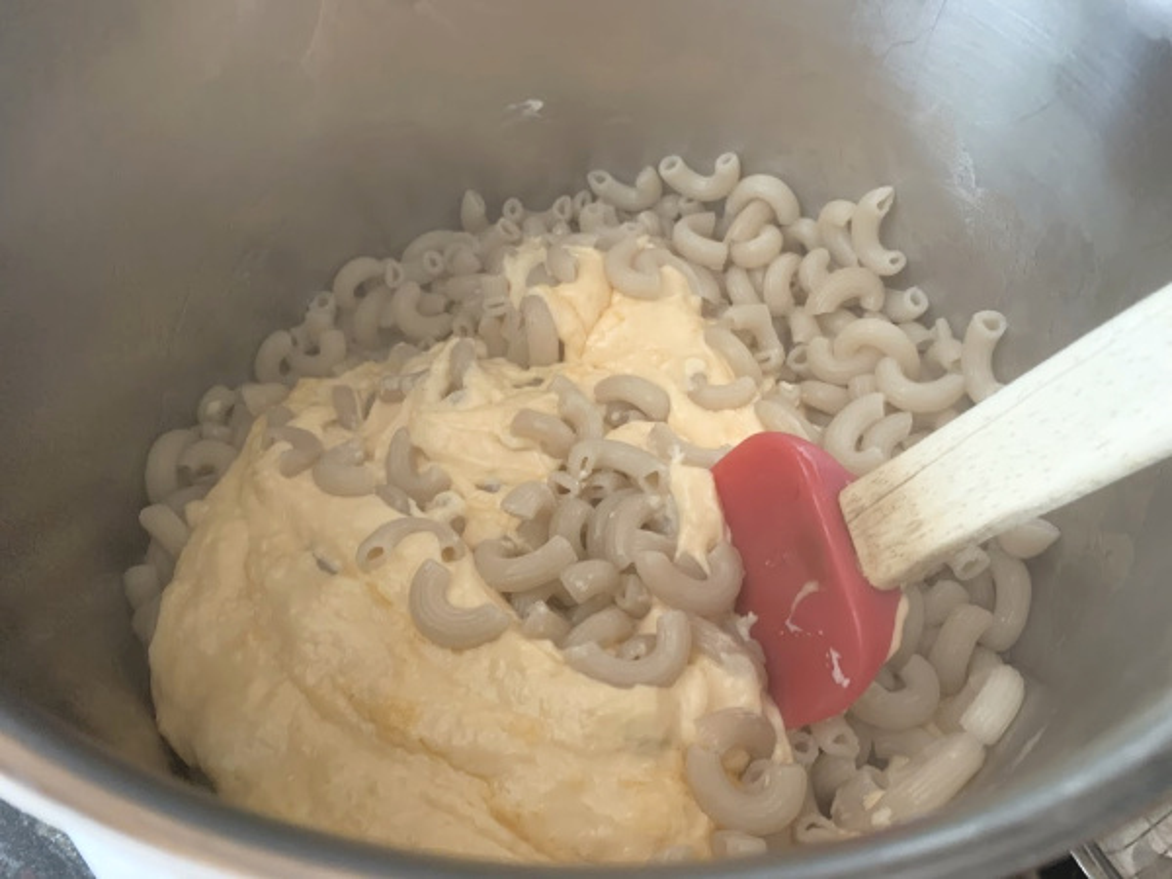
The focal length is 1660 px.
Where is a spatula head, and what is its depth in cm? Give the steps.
Location: (803, 575)
Endpoints: (760, 434), (842, 711)
Size in pixels = sqrt((842 - 760)^2 + (711 - 434)^2) = 289 px
True size: about 7.5 cm
Depth = focal length * true size / size in pixels = 1660 * 7.5 / 289 = 43.1 cm
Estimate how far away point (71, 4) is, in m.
0.43
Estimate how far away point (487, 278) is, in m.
0.50
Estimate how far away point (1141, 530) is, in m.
0.43
